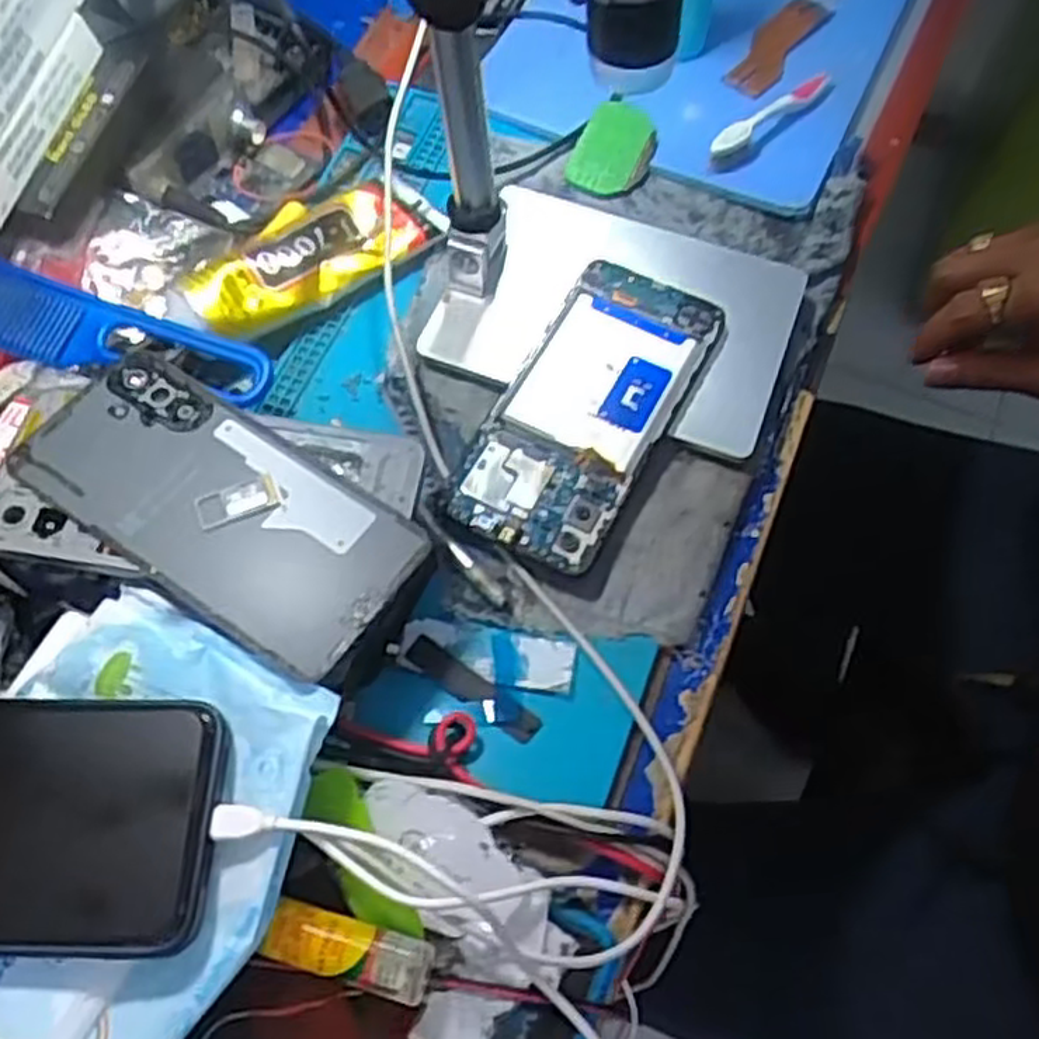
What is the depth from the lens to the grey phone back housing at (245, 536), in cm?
36.5
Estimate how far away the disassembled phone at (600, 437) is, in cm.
42.7
